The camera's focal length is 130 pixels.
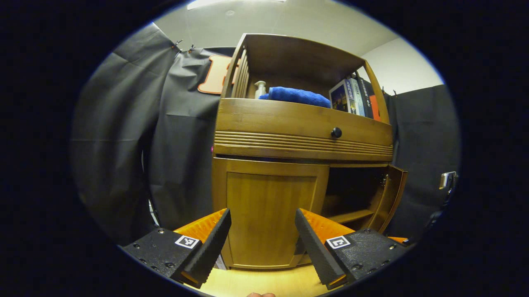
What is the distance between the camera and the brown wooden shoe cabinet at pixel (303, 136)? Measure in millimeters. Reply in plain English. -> Looks like 272 mm.
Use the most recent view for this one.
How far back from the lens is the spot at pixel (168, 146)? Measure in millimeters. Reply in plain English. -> The depth is 477 mm.
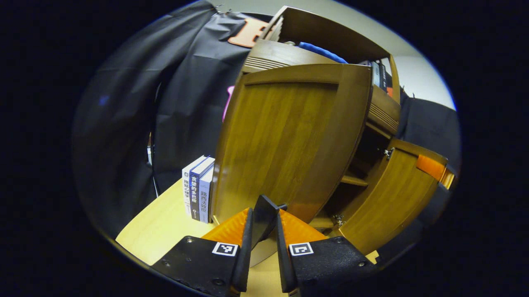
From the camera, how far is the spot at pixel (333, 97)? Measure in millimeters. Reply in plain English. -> Somewhere near 104 mm.
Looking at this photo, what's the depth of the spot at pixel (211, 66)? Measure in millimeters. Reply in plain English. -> Around 476 mm.
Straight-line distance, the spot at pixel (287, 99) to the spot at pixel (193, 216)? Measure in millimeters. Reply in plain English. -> Looks like 572 mm.
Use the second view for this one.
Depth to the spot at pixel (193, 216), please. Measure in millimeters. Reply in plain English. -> About 428 mm from the camera.
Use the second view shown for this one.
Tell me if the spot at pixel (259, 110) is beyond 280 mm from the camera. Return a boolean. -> false
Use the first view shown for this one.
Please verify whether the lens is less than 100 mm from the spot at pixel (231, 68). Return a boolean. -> false
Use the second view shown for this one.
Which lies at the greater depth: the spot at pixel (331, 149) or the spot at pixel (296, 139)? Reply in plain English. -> Looks like the spot at pixel (296, 139).
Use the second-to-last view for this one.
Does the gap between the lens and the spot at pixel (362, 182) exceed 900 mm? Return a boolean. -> false
